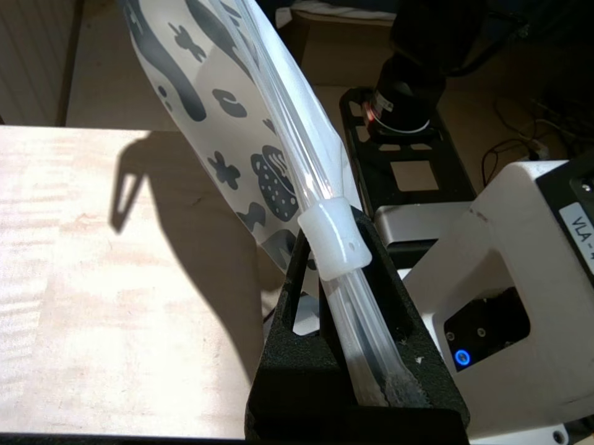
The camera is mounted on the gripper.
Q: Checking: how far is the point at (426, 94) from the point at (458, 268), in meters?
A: 0.275
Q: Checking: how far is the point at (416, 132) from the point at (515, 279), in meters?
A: 0.344
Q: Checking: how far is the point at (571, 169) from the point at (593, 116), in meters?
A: 1.795
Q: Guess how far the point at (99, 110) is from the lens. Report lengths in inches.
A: 51.2
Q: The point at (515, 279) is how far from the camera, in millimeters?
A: 250
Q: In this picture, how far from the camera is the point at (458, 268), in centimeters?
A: 31.7
